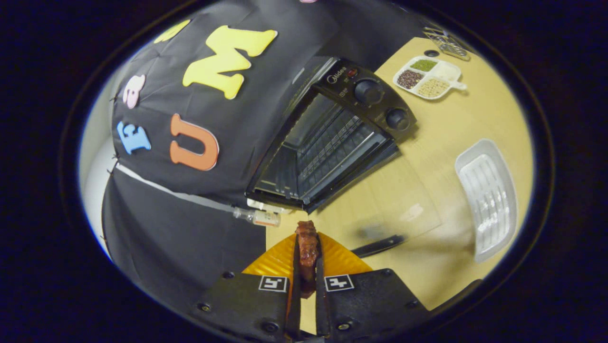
**please estimate depth for the pale wood-grain tabletop seen at 408,191
Roughly is fine.**
202 millimetres

**the depth at the spot at pixel 271,216? Roughly is fine.**
546 millimetres

**Distance, the spot at pixel 370,256 to the spot at pixel 416,263? Roughly is fine.**
94 millimetres

**Kindly provide the distance between the spot at pixel 185,134 and the pale wood-grain tabletop seen at 408,191. Roughly is fine.**
824 millimetres

**Now determine: the spot at pixel 245,116 or the spot at pixel 370,256, which is farther from the camera?**
The spot at pixel 245,116

